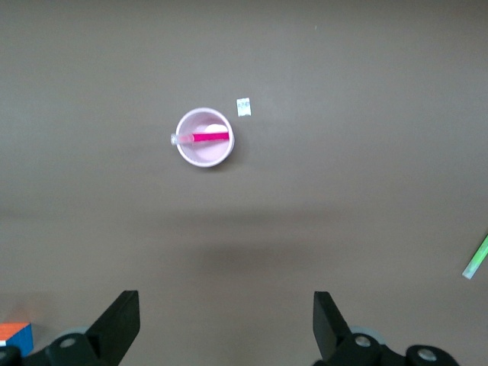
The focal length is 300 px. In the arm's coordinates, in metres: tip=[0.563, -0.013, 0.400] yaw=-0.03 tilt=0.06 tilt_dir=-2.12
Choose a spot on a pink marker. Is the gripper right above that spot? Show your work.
Pink marker: pixel (200, 136)
Going straight down, the gripper lands at: (247, 188)
Offset right in the picture ≈ -0.081 m
Offset up in the picture ≈ 0.098 m
Picture right, in the arm's axes = (cos(yaw), sin(yaw)) = (cos(-0.03), sin(-0.03)) = (1.000, -0.030)
Picture up, in the arm's axes = (-sin(yaw), cos(yaw)) = (0.030, 1.000)
Move = offset right × picture right + offset up × picture up = -0.081 × (1.000, -0.030) + 0.098 × (0.030, 1.000) = (-0.078, 0.100) m
Goal = tip + move = (0.563, -0.013) + (-0.078, 0.100) = (0.485, 0.087) m
Distance to move = √((-0.078)² + 0.100²) = 0.127 m
Lined up (within 0.02 m)? 0.127 ≥ 0.02, so no
